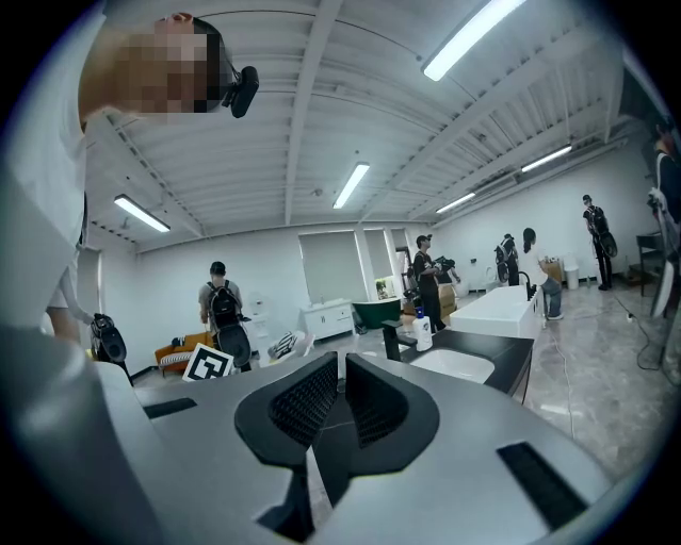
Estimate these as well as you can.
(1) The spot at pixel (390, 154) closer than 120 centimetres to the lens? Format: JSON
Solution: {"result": false}
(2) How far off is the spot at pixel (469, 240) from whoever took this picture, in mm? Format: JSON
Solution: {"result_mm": 3972}
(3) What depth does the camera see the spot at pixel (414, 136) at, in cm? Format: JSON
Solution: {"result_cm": 170.9}
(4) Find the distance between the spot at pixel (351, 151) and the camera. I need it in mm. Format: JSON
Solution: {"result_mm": 1930}
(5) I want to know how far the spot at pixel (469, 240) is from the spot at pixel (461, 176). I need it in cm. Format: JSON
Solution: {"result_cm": 209.3}
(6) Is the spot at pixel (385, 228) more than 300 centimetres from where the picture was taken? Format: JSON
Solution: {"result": true}
